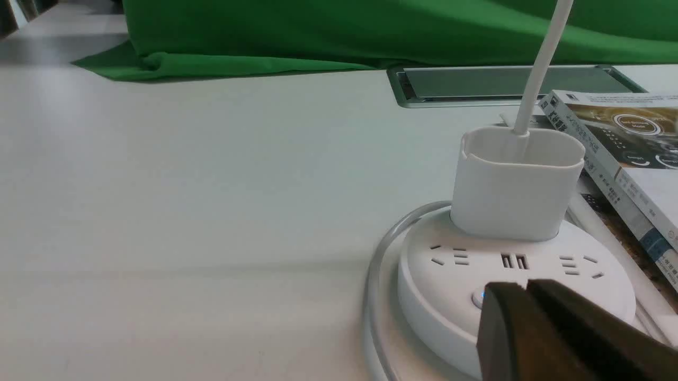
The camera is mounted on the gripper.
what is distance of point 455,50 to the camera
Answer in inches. 24.0 inches
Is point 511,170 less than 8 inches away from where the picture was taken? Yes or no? no
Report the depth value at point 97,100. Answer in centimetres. 55.5 centimetres
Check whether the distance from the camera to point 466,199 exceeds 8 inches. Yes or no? yes
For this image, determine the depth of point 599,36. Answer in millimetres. 601 millimetres
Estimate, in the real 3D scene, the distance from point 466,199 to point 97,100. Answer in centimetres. 45.6 centimetres
